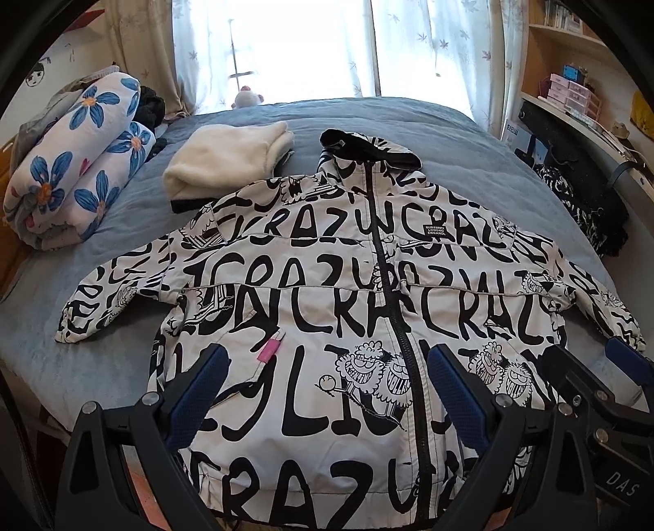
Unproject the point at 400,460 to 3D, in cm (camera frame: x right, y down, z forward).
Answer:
(6.6, 16.2, 17.3)

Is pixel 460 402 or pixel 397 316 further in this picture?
pixel 397 316

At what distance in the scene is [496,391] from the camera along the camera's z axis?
0.680 feet

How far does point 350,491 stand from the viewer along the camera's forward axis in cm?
16.0

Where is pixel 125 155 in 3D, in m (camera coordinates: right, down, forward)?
(-0.674, -0.414, 0.573)

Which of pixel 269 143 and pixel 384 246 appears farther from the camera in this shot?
pixel 269 143

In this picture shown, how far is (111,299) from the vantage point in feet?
1.050

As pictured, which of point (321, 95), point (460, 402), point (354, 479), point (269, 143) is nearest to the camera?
point (460, 402)

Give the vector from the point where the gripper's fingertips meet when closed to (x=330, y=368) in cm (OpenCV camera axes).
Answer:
(0.5, 5.7, 11.3)

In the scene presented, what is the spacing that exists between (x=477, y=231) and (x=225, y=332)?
443mm

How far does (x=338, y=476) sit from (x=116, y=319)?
39.2 centimetres

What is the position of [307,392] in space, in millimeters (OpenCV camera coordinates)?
(-18, 111, 226)

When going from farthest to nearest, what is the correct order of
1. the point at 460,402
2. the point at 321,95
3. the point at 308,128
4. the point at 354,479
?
the point at 321,95 > the point at 308,128 > the point at 354,479 > the point at 460,402

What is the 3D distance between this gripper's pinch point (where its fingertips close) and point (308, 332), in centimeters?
17.0

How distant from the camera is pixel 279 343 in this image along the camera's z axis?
278mm

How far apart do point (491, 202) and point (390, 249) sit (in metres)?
0.322

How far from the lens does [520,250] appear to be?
354 millimetres

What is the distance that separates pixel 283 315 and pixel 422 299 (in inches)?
7.17

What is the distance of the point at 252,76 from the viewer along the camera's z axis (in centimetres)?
97.5

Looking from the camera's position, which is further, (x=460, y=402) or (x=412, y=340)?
(x=412, y=340)

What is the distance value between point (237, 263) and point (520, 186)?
0.734m

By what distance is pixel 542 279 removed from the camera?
29.4 centimetres

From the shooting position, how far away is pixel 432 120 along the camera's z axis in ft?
2.559

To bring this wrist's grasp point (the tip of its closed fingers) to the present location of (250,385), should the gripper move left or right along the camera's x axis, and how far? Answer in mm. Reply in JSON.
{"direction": "left", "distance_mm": 78}

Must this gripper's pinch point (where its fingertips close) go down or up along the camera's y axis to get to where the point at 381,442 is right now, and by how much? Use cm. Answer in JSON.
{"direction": "down", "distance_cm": 10.9}

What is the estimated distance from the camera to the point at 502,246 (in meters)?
0.365

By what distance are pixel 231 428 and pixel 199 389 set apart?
0.560 ft
